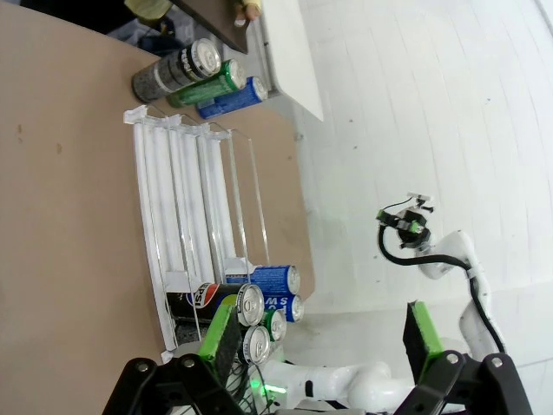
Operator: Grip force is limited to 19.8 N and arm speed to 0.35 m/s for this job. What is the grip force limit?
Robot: The grip force limit is 19.8 N.
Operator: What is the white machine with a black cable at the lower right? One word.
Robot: Robot
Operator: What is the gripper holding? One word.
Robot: Nothing
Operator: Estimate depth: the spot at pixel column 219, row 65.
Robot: Around 416 mm
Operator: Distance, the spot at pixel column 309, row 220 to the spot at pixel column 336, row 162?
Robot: Around 413 mm
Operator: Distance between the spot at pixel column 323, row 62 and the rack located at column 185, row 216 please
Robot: Around 1830 mm
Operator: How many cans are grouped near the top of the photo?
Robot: Three cans
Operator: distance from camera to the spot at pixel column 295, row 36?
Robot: Around 1318 mm
